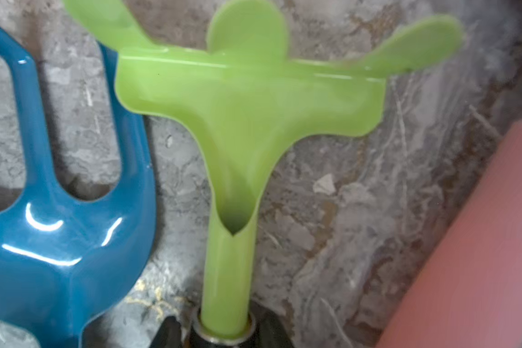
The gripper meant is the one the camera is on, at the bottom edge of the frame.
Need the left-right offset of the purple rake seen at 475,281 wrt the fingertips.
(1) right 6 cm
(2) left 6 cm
(1)

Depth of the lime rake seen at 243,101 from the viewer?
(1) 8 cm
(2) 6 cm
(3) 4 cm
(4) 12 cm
(1)

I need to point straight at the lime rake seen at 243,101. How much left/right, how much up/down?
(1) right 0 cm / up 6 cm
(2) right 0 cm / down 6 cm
(1)

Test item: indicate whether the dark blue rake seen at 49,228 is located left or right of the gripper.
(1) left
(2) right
(1)

